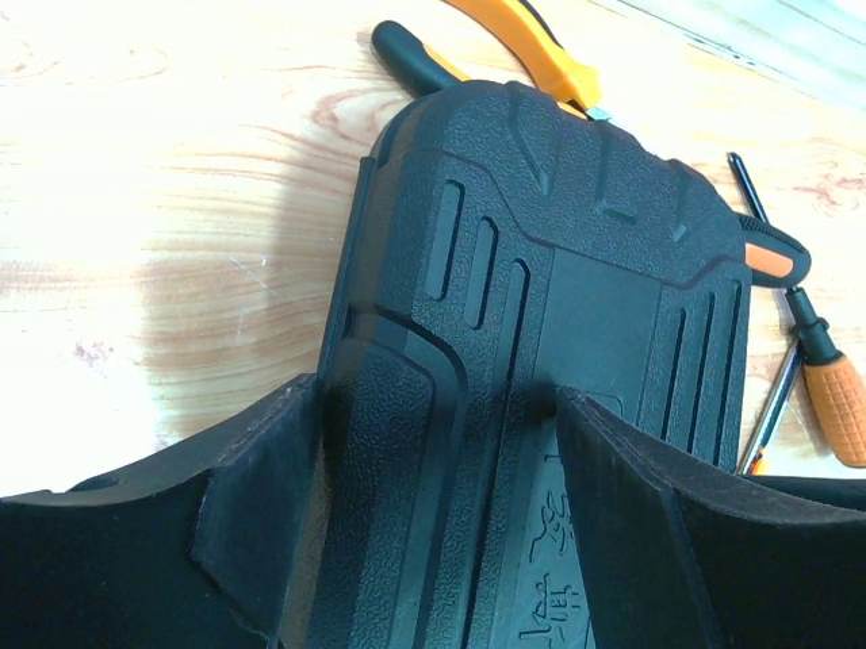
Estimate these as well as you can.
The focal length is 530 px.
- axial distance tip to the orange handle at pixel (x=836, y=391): 8 cm
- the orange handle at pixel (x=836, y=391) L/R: right
